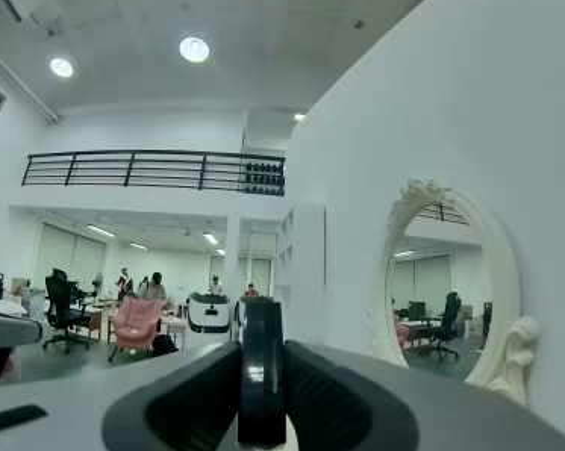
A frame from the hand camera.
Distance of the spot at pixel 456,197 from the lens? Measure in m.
Around 0.53 meters.
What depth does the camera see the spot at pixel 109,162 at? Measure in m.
About 3.75 meters from the camera.
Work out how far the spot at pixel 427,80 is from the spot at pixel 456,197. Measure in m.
The distance is about 0.49 meters.
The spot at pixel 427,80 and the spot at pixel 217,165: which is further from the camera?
The spot at pixel 217,165 lies farther out.
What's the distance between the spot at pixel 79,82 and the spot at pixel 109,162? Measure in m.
My estimate is 2.40 meters.
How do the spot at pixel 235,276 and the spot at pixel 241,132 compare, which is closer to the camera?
That would be the spot at pixel 235,276.
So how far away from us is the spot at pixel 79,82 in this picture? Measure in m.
3.61 meters, roughly.
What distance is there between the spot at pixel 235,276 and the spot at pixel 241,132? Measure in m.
2.95 meters
